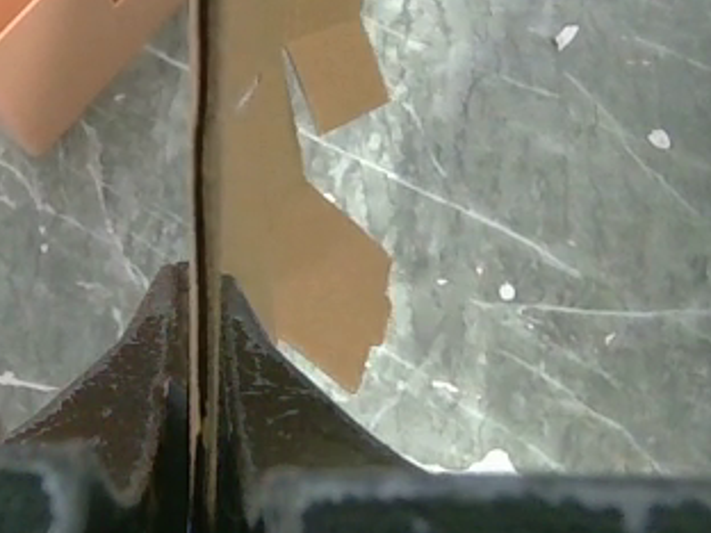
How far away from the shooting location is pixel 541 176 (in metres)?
0.441

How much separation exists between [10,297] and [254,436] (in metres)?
0.382

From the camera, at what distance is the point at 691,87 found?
1.491 ft

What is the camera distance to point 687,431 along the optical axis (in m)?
0.397

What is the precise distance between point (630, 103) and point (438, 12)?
0.107 meters

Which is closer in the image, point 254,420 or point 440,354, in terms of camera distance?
point 254,420

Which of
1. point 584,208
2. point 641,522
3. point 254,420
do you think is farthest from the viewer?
point 584,208

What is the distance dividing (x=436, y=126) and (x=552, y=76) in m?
0.064

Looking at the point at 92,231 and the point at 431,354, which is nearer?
the point at 431,354

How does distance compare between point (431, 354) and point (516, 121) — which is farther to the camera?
point (516, 121)

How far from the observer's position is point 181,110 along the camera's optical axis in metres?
0.464

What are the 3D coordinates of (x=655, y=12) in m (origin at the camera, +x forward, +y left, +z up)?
(0.472, -0.151, 0.130)

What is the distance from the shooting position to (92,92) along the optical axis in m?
0.465

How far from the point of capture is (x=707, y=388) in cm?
40.3

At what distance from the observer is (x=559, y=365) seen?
0.408 metres

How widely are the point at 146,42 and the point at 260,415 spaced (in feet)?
1.406

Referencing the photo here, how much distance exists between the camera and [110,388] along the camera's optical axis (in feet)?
0.312

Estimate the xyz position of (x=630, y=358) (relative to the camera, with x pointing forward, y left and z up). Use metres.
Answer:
(0.408, -0.115, -0.038)

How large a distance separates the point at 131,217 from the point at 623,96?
250 mm

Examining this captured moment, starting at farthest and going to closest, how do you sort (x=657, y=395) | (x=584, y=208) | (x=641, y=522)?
(x=584, y=208), (x=657, y=395), (x=641, y=522)

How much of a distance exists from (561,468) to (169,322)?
1.000 ft

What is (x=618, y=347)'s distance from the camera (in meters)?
0.410

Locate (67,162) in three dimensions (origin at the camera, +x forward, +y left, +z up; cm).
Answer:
(45.7, 15.3, 5.5)
